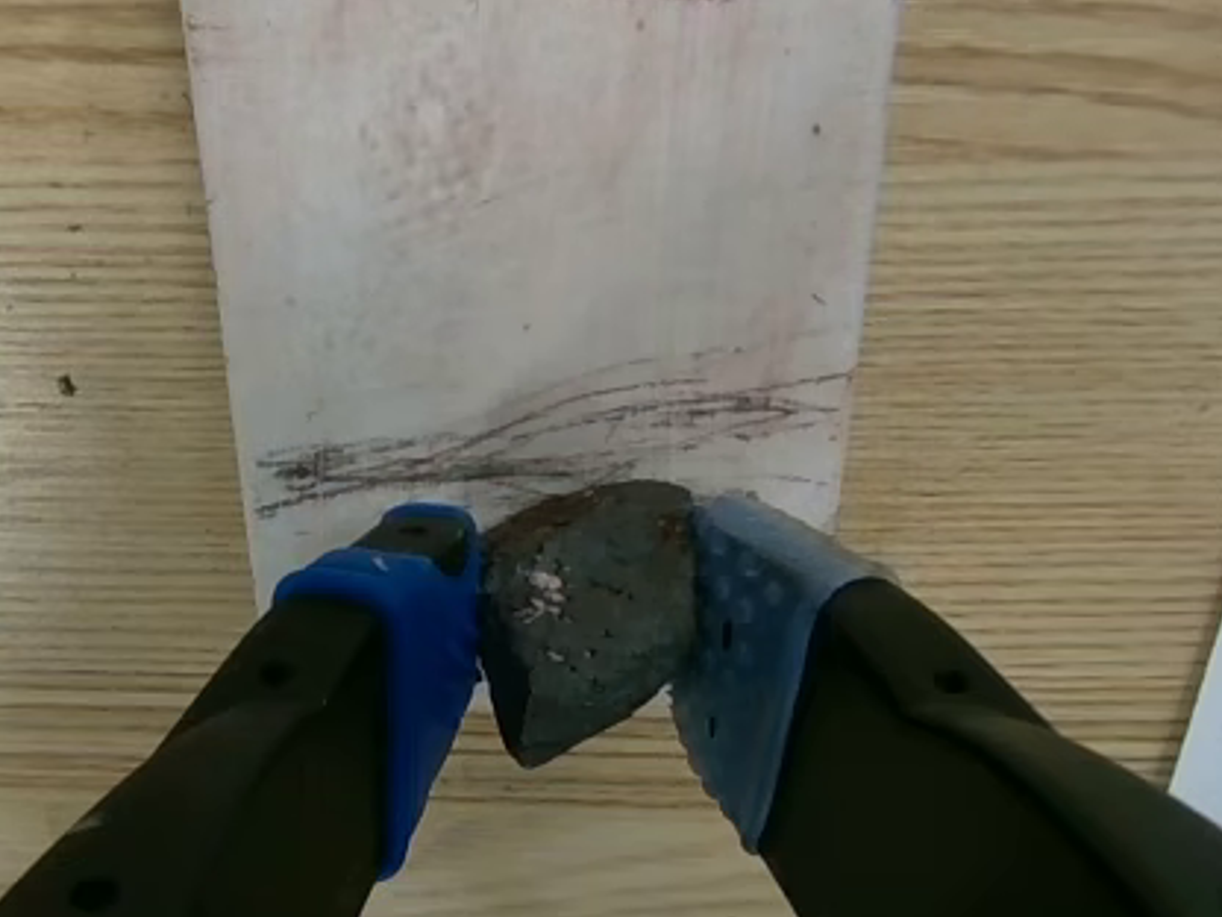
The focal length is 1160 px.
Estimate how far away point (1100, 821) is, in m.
0.078
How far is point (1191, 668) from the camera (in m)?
0.139
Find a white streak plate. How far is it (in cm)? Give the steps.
Pixel: (494, 177)
Endpoints: (210, 207), (873, 207)
Apparent size = 873 − 210 = 663 px
Physical size ≈ 6.0 cm
Distance from the camera = focal length × physical size / apparent size = 1160 × 6.0 / 663 = 10.5 cm
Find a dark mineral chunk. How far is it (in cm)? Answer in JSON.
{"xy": [588, 595], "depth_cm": 12.6}
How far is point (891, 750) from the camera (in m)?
0.097
